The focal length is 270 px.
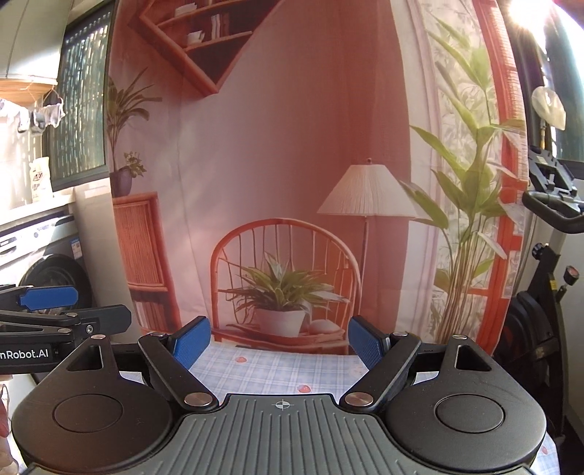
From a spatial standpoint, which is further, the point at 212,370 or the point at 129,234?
the point at 129,234

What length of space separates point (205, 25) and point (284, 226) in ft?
2.015

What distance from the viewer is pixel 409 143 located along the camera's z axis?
1.813 feet

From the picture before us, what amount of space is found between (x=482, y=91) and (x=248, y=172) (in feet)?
2.195

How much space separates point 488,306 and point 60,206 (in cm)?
193.9

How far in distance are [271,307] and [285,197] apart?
308 mm

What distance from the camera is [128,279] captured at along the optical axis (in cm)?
82.2

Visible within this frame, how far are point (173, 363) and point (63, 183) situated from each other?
1.805 m

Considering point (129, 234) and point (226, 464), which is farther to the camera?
point (129, 234)

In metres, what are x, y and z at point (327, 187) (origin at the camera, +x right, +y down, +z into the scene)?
(0.112, -0.160, 0.623)

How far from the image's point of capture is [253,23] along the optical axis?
50.8 centimetres

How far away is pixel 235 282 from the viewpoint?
0.750 metres

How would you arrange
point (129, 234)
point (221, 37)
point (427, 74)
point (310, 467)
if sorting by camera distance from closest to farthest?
1. point (310, 467)
2. point (427, 74)
3. point (221, 37)
4. point (129, 234)

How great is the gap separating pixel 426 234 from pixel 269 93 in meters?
0.519

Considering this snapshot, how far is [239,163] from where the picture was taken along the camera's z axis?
2.106 feet

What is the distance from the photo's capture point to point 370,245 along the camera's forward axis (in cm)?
65.4

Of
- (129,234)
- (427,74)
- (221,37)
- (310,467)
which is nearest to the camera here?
(310,467)

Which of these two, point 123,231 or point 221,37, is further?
point 123,231

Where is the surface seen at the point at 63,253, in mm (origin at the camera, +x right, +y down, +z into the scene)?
(-1150, -8, 1115)

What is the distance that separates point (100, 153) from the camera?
1.288m

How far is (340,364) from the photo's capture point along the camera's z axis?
1.996 ft

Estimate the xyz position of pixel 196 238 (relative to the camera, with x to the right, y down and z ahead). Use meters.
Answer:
(-0.231, -0.046, 0.728)

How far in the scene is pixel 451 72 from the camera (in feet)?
1.525
